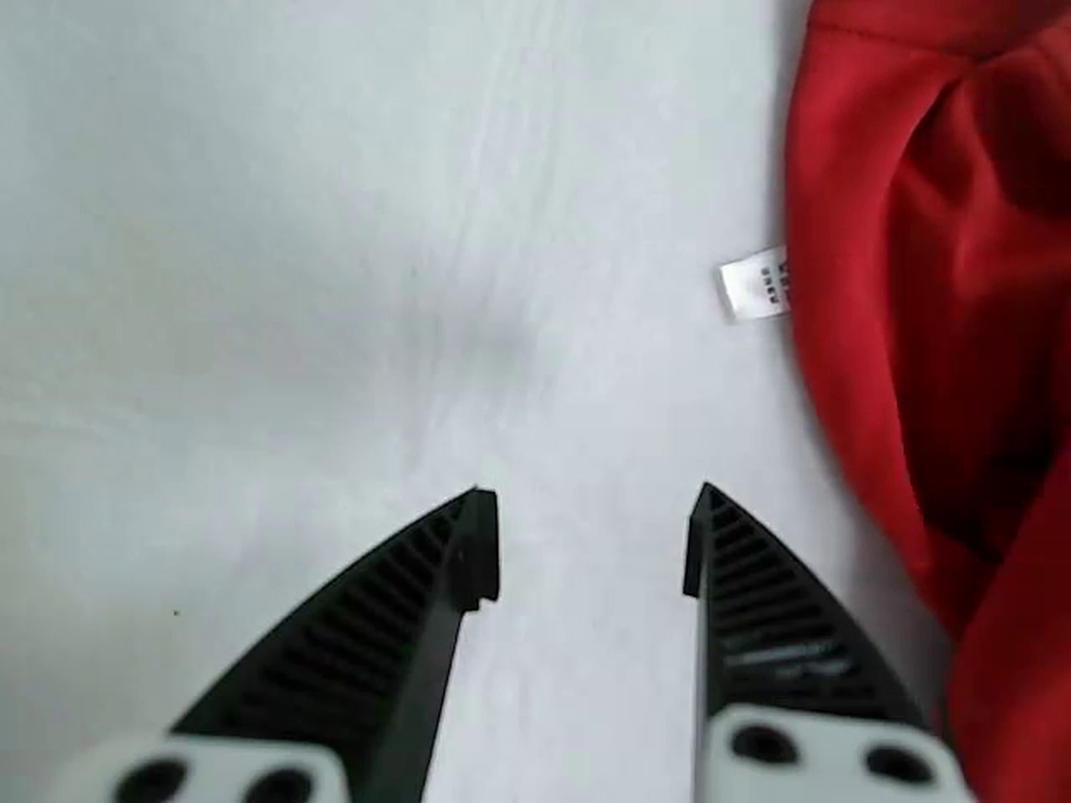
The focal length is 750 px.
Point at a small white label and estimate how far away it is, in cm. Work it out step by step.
Pixel: (757, 285)
Edges: (720, 291), (786, 280)
Size in the image = √((786 - 720)² + (291 - 280)²) = 67 px
Actual size ≈ 1.6 cm
Depth = focal length · actual size / size in the image = 750 · 1.6 / 67 = 17.9 cm
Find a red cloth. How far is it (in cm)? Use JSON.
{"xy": [937, 251], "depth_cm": 18.0}
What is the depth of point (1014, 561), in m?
0.174
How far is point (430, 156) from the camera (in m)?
0.186
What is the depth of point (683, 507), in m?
0.184
